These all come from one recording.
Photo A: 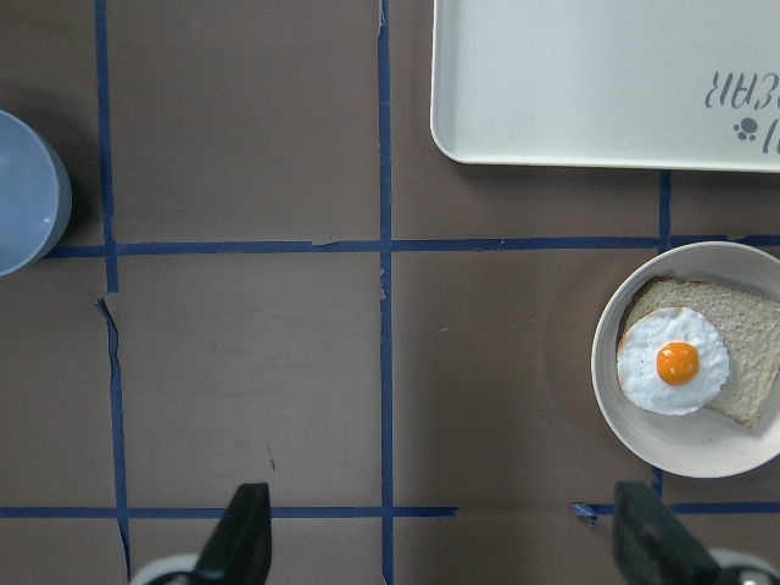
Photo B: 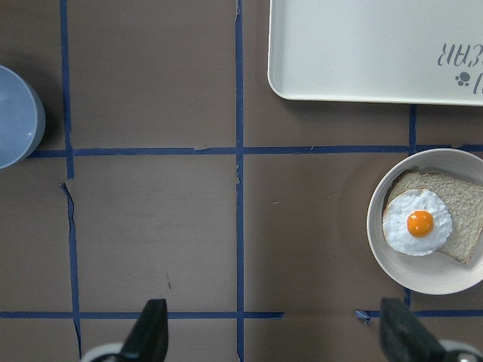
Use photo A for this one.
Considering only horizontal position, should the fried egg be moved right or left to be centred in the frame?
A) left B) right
A
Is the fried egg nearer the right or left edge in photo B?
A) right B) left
A
